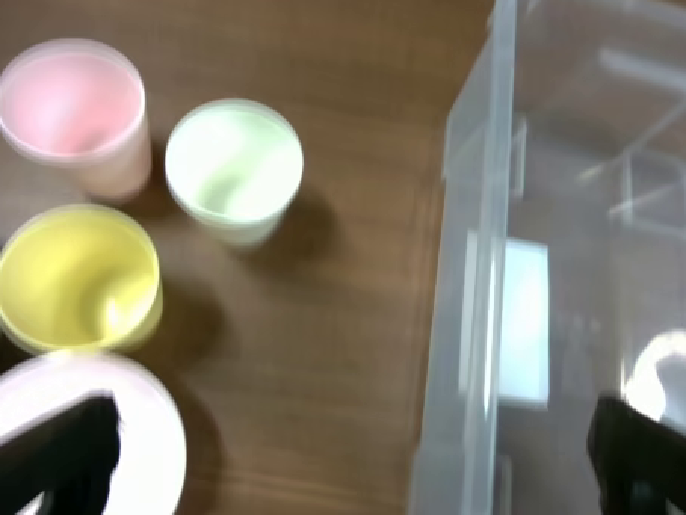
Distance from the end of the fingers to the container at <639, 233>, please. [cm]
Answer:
41.2 centimeters
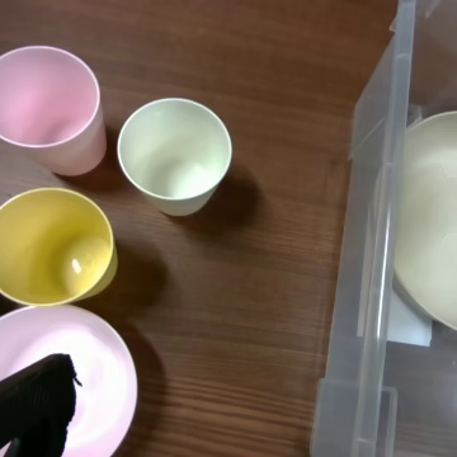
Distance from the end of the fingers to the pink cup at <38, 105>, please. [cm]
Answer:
33.1 centimeters
